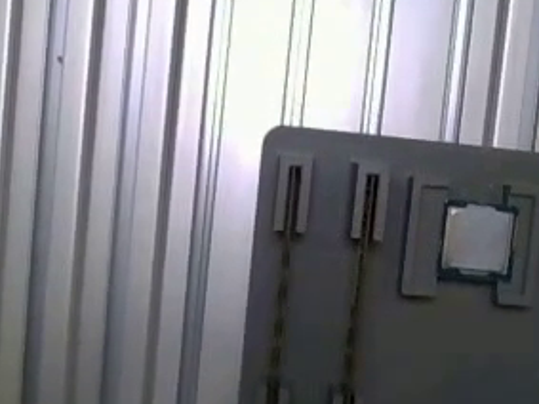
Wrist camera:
**Report the depth value at the grey holder at (442, 383). (Unit: meters) No need to be exact. Use a full sentence.**
From where the picture was taken, the grey holder at (442, 383) is about 0.37 m away.

**Please work out how wide the small square processor at (479, 241) is. (Unit: meters) No need to be exact. Use a full sentence.**
The small square processor at (479, 241) has a width of 0.03 m.

**Tell me the distance from the viewpoint to the small square processor at (479, 241). (Unit: meters) No need to be exact. Use a full sentence.**
The depth of the small square processor at (479, 241) is 0.36 m.

